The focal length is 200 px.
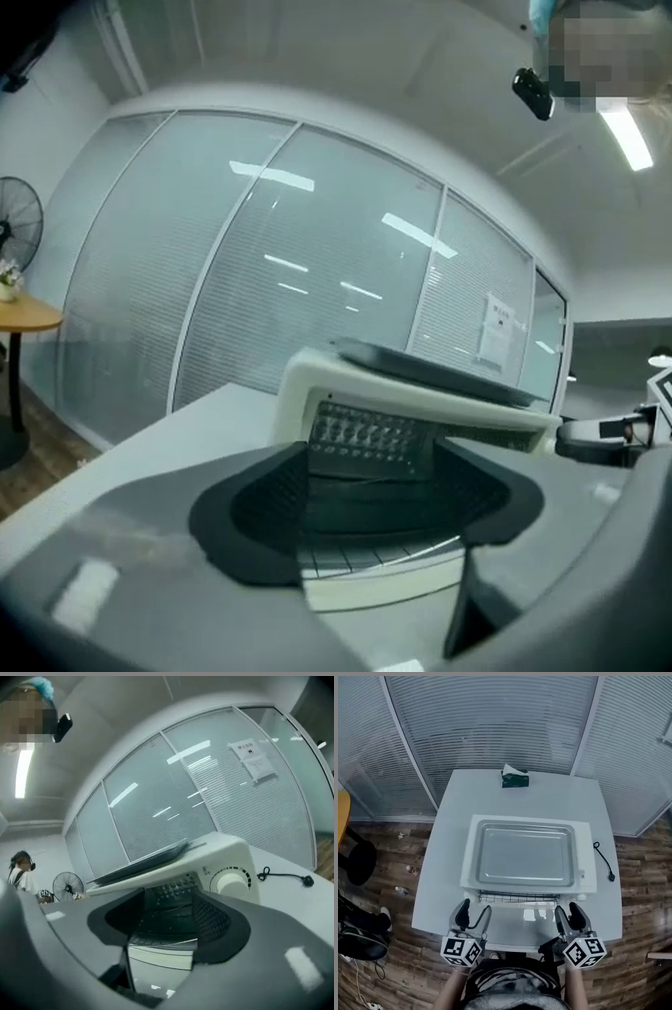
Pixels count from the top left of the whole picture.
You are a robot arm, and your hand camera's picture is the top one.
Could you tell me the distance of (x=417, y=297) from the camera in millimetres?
990

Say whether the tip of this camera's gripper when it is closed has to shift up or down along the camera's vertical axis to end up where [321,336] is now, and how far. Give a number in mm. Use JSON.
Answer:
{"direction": "up", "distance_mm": 52}

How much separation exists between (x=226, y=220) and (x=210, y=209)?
0.125 meters

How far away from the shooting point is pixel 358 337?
939 millimetres

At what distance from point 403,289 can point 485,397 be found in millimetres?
895

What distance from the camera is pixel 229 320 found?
34.21 inches

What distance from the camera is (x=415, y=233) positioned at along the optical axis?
101.1 cm

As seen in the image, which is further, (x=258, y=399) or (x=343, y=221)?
(x=343, y=221)

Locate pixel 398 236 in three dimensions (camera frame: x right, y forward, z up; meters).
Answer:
(0.334, 0.993, 0.556)

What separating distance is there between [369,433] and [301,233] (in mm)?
927

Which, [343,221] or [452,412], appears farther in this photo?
[343,221]

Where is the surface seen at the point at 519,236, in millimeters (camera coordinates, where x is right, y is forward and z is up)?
(1583, 1181, 902)

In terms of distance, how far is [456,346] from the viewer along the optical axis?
1013mm

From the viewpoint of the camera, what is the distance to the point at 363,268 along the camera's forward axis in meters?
0.956

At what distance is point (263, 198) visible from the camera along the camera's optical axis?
0.901m

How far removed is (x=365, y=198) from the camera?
0.978 metres

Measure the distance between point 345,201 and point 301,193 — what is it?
0.242 meters

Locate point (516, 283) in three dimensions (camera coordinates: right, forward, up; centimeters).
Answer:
(137.5, 112.6, 41.7)

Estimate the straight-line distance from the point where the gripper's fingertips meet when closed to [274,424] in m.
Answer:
0.069

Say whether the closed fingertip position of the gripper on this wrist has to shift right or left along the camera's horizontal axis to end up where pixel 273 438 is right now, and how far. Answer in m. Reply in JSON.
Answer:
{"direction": "left", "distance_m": 0.068}

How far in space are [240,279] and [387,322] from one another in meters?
0.727

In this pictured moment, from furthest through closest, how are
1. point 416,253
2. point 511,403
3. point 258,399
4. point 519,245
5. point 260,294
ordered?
point 519,245 > point 416,253 > point 260,294 > point 258,399 > point 511,403

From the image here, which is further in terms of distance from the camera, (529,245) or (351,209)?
(529,245)

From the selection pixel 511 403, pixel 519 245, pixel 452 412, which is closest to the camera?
pixel 452 412

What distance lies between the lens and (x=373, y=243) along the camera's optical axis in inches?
38.20

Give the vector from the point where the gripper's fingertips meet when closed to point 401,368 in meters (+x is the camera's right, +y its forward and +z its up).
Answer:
(0.026, 0.040, 0.030)

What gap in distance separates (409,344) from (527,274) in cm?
133.2
